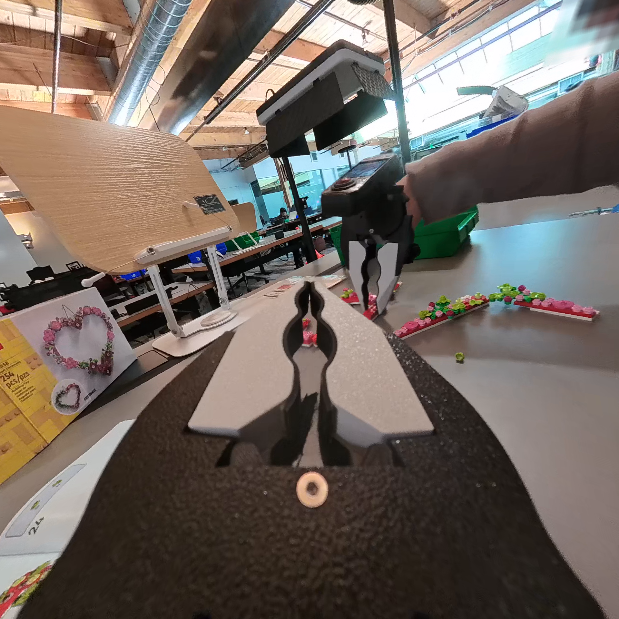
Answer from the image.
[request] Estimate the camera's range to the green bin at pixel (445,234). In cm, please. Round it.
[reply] About 50 centimeters
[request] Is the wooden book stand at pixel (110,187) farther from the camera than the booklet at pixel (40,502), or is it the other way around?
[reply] The wooden book stand
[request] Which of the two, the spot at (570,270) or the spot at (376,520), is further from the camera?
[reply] The spot at (570,270)
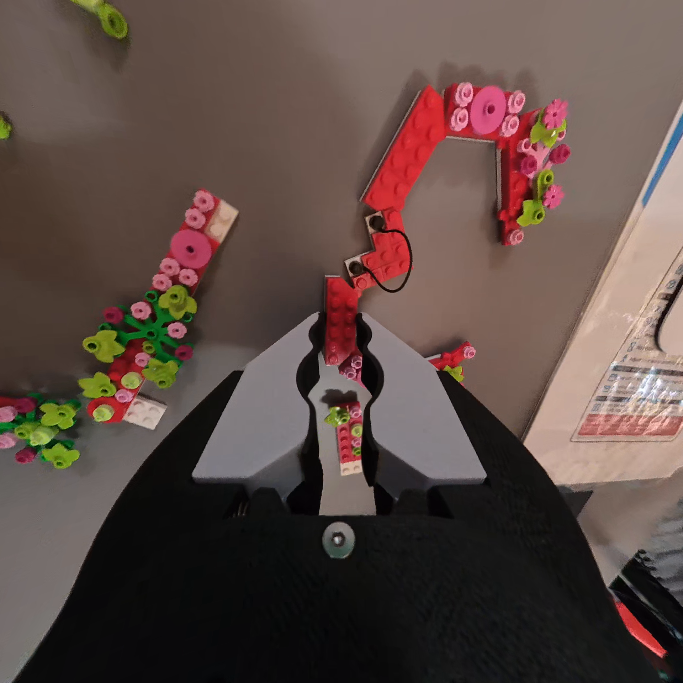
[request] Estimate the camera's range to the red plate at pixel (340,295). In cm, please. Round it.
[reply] About 14 centimeters
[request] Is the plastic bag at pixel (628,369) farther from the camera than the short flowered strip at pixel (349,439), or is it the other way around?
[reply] The plastic bag
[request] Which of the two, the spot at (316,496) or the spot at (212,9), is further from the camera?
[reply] The spot at (316,496)
